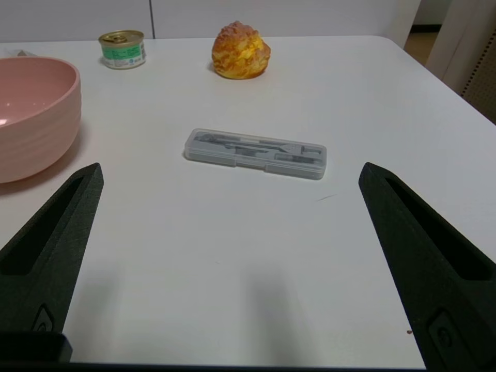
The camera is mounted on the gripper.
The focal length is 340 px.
**Question:** The plastic case, length end to end?
**Answer:** 129 millimeters

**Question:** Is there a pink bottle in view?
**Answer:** No

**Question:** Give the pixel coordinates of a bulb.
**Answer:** No bulb visible

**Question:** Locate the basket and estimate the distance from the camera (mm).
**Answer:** Not in the image

